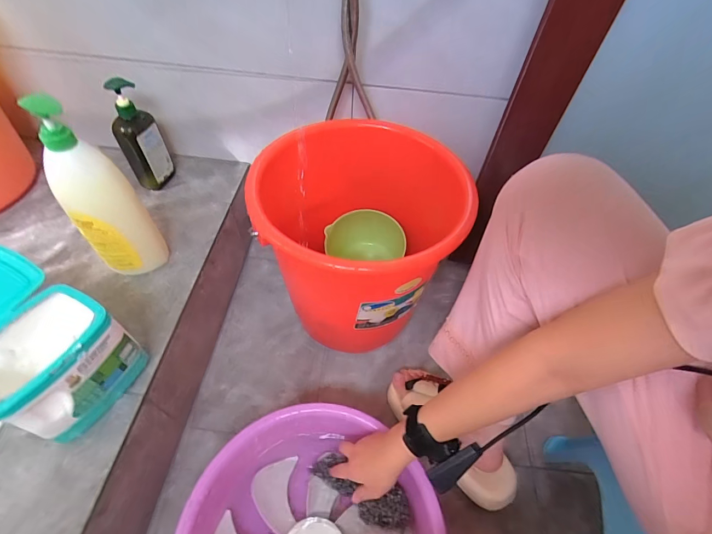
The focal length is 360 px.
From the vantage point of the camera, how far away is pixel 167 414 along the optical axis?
22.46 inches

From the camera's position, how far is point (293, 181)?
615 mm

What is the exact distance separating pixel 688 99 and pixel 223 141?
3.149 feet

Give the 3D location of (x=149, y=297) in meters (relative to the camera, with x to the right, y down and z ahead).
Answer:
(-0.345, 0.051, 0.596)

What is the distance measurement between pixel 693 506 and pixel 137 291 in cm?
74.8

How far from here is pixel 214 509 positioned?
1.765 feet

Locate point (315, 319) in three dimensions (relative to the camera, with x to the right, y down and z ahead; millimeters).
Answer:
(-72, 93, 636)

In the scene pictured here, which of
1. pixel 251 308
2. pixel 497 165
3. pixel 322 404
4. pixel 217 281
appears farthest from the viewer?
pixel 251 308

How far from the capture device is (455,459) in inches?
16.44

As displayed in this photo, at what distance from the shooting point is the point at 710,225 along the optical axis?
25.2 centimetres

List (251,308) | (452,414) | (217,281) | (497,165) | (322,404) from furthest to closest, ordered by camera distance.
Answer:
(251,308)
(217,281)
(497,165)
(322,404)
(452,414)

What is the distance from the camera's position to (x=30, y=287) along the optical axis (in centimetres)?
44.3

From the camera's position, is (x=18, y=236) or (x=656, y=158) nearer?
(x=18, y=236)

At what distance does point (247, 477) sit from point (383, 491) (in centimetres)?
23.5

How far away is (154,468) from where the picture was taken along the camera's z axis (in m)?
0.54

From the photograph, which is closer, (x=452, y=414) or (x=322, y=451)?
(x=452, y=414)

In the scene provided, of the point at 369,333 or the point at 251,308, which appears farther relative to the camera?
the point at 251,308

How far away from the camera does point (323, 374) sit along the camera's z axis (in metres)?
0.72

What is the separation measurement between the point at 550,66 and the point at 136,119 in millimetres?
687

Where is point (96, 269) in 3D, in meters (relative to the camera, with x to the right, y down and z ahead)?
(-0.445, 0.004, 0.611)

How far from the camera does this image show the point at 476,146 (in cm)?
79.5

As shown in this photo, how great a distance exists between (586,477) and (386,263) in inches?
20.97

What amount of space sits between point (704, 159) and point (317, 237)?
86.6cm
